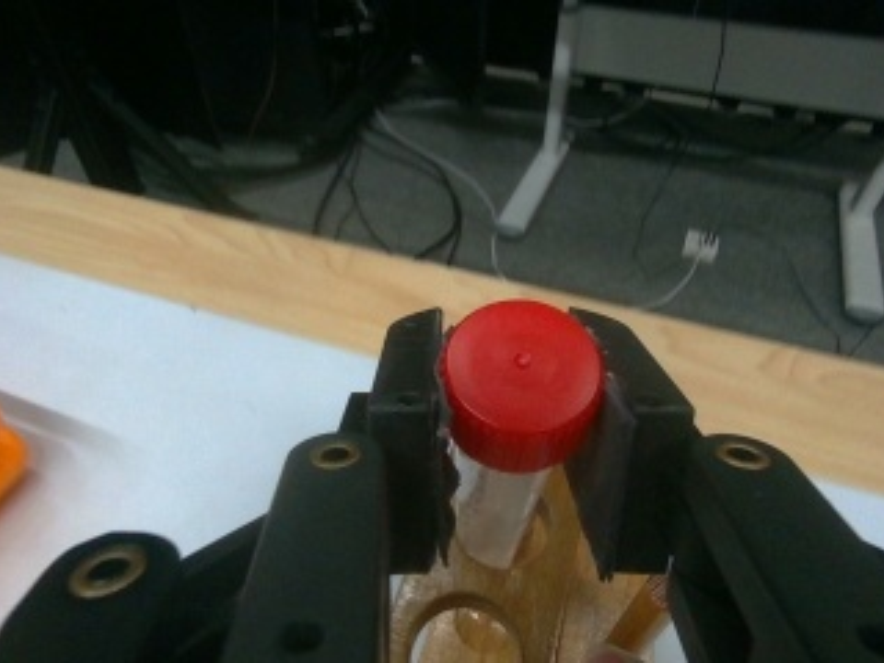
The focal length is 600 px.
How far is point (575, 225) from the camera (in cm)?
144.4
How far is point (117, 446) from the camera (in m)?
0.252
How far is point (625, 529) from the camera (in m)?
0.075
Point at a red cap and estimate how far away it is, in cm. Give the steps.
Pixel: (520, 357)
Edges: (446, 386), (600, 386)
Apparent size = 600 - 446 = 154 px
Physical size ≈ 1.9 cm
Depth = focal length · physical size / apparent size = 600 · 1.9 / 154 = 7.4 cm
